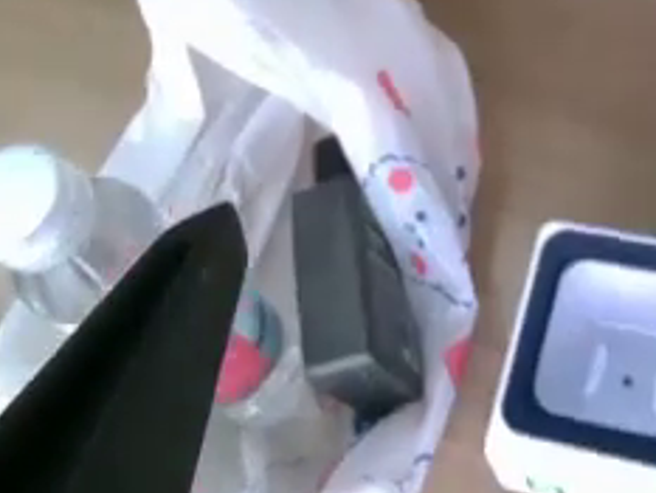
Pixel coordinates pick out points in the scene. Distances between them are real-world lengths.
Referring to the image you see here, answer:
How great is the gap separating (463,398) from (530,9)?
9.24 inches

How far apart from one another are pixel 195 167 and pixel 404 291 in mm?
150

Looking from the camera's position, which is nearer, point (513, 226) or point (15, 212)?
point (15, 212)

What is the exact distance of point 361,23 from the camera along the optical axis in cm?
43.4

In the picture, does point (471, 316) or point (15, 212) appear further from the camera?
point (471, 316)

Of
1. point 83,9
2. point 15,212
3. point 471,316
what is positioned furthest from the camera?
point 83,9

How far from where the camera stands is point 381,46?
431 mm

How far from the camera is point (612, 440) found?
348 millimetres

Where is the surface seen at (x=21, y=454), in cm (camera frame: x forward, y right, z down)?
(8.8, -2.6, 1.8)

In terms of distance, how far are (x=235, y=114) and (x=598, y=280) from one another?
0.789 feet

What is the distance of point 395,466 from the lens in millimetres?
397

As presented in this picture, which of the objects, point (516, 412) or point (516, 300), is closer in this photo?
point (516, 412)

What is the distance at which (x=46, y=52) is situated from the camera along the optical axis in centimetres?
63.9

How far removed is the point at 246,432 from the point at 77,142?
0.237 meters

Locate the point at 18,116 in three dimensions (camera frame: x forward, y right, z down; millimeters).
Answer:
(621, -184, -79)

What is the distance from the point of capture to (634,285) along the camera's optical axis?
14.33 inches

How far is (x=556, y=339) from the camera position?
37.1 centimetres

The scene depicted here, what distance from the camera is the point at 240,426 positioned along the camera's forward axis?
0.449 m

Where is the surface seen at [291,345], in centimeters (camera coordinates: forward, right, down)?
(43.9, -1.5, 4.6)

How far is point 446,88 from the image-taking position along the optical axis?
17.94 inches

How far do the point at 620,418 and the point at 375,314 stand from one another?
0.382 ft

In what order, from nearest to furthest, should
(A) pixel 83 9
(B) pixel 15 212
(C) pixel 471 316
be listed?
(B) pixel 15 212 < (C) pixel 471 316 < (A) pixel 83 9

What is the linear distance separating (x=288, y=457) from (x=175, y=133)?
0.191 metres
